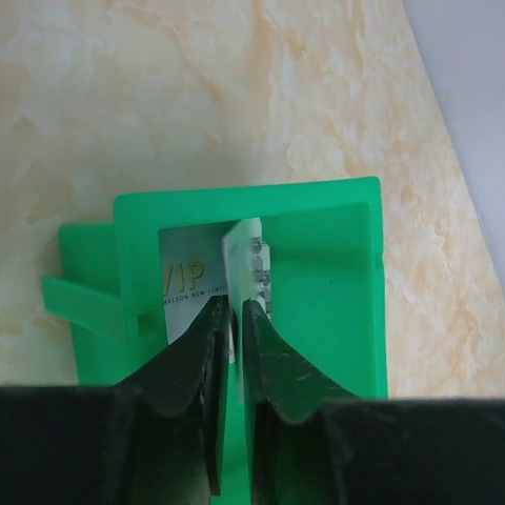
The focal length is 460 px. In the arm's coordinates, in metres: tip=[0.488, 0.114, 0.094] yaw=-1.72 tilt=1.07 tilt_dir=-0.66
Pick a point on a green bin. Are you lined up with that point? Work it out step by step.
Green bin: at (326, 201)
Where the gripper would land if it went straight down: (123, 295)
Error right in the image ≈ 0.042 m
Error up in the image ≈ 0.039 m
Image right, in the arm's axes = (cos(yaw), sin(yaw)) = (cos(-1.72), sin(-1.72)) = (-0.149, -0.989)
Image up, in the arm's axes = (-sin(yaw), cos(yaw)) = (0.989, -0.149)
Move = error right · image right + error up · image up = 0.042 · (-0.149, -0.989) + 0.039 · (0.989, -0.149) = (0.032, -0.047) m
Goal = tip + move = (0.488, 0.114) + (0.032, -0.047) = (0.520, 0.067) m
Distance to move = √(0.032² + (-0.047)²) = 0.057 m
Lined up (within 0.02 m)? 0.057 ≥ 0.02, so no
